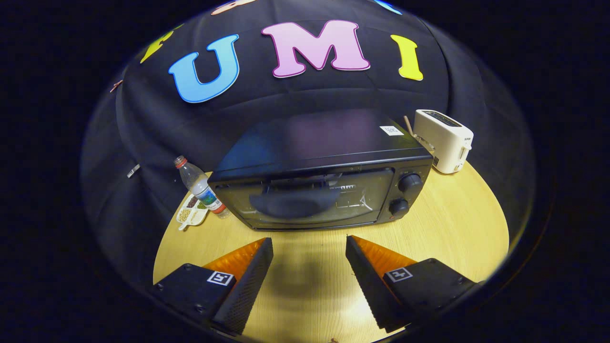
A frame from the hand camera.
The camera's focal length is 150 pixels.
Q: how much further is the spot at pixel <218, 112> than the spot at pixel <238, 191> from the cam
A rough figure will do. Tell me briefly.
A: 0.34 m more distance.
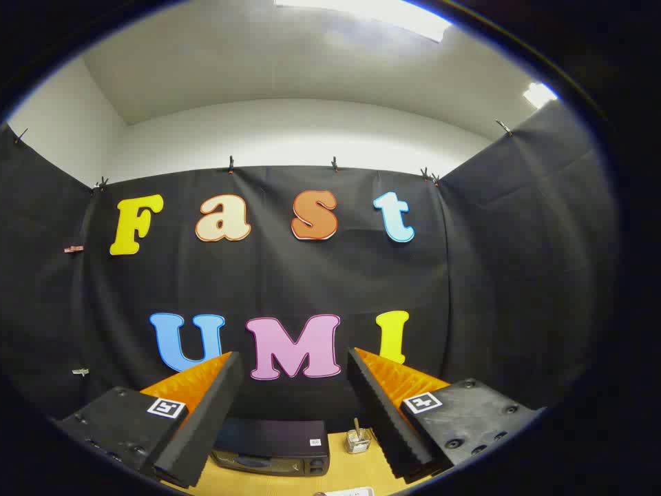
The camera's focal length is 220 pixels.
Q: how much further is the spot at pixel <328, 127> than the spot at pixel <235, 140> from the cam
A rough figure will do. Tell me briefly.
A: 0.19 m more distance.
